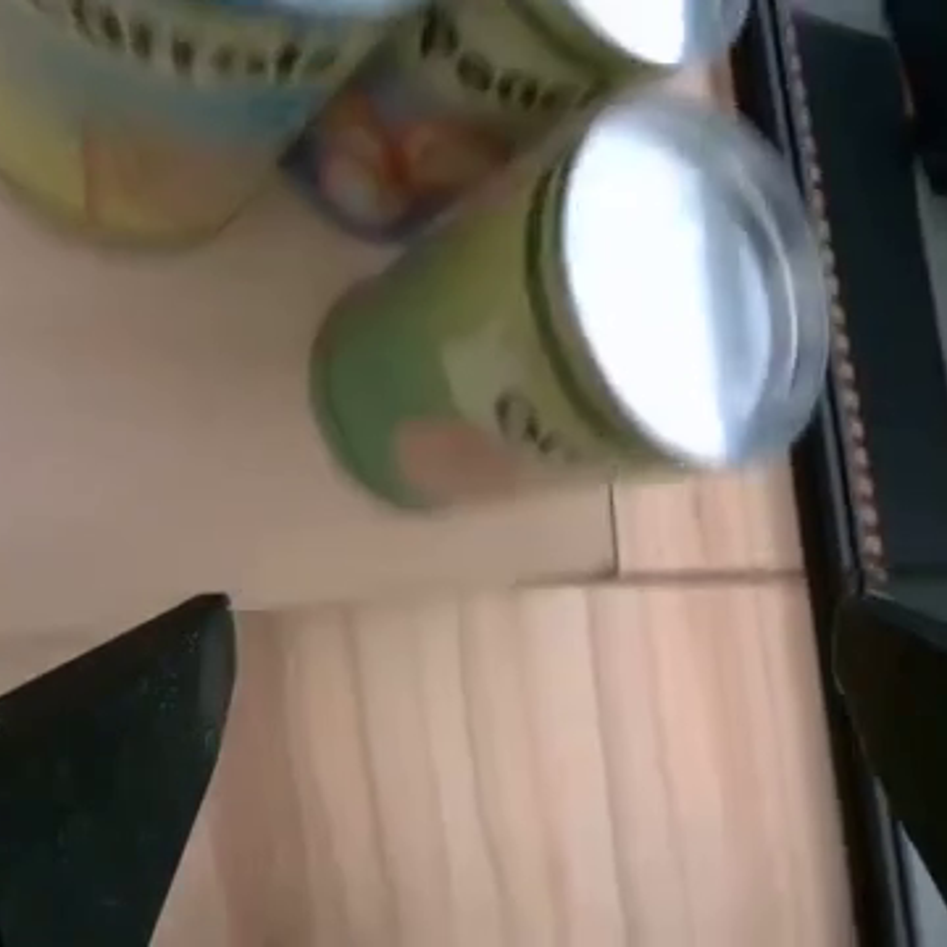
- Current distance from fingertips to the silver-topped can near <487, 69> in m?
- 0.109 m.
